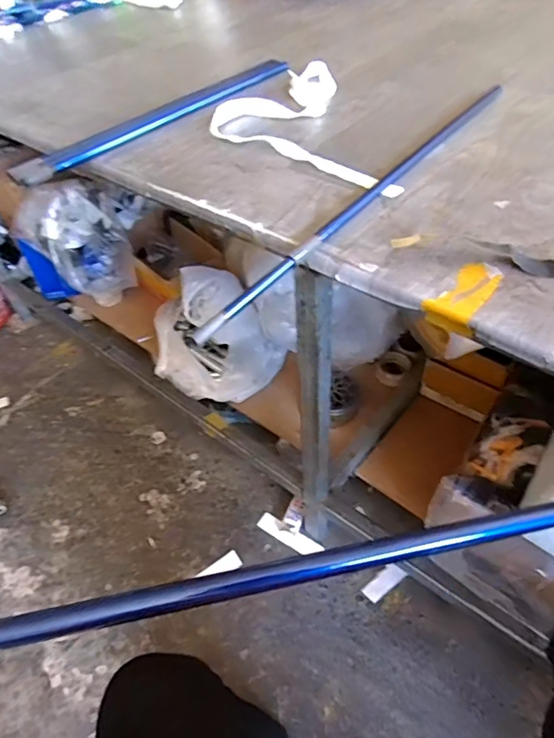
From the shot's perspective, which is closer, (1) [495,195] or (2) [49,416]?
(1) [495,195]

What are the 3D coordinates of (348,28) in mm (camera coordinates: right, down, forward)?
(156, -746, 1096)

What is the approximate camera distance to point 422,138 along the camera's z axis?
71.1 cm

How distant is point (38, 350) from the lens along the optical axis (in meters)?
1.551

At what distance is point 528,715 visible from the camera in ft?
2.920

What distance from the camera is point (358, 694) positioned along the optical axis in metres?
0.933

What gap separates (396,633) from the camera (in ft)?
3.287

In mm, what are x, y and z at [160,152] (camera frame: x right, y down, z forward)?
(-166, -309, 715)

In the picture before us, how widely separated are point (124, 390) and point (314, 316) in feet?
3.156

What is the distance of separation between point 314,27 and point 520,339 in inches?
38.62

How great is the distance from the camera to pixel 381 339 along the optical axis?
1232 mm

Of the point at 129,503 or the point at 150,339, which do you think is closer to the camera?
the point at 129,503

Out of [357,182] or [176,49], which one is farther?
[176,49]

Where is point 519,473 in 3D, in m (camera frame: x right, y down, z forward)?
(0.444, 0.192, 0.915)

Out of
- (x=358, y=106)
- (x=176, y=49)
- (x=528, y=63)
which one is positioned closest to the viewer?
(x=358, y=106)

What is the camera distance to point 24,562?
1133 mm

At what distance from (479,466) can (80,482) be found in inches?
37.53

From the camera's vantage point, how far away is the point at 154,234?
5.003 feet

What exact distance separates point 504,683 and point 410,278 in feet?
2.783

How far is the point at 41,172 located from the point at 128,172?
0.374 ft

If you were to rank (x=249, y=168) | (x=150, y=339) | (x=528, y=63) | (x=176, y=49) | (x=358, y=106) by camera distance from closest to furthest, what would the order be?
(x=249, y=168), (x=358, y=106), (x=528, y=63), (x=176, y=49), (x=150, y=339)

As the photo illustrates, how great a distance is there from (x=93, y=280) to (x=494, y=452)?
112.8cm

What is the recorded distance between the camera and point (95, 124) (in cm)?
81.9
